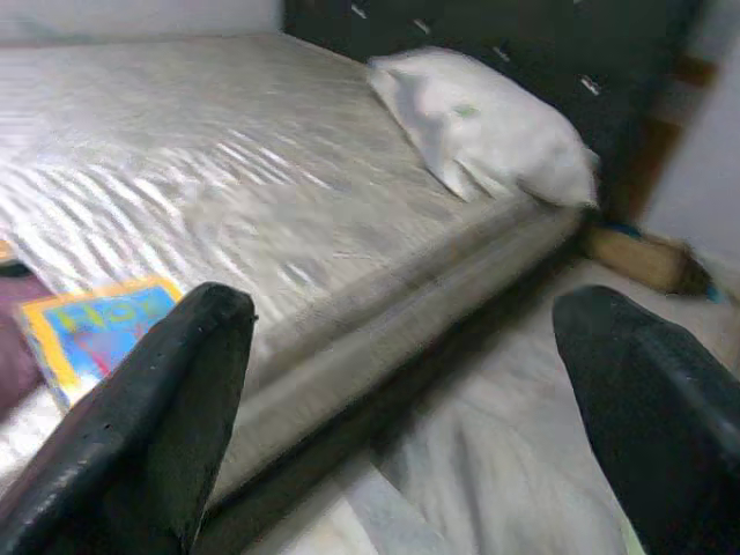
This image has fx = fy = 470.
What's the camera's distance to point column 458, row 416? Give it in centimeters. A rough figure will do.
100 centimeters
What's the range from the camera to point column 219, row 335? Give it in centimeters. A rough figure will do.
8 centimeters
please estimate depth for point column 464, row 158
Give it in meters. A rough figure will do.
0.94 meters
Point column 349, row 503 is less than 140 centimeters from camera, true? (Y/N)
Y
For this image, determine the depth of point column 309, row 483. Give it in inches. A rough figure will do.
32 inches
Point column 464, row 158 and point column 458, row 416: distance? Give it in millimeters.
539 millimeters
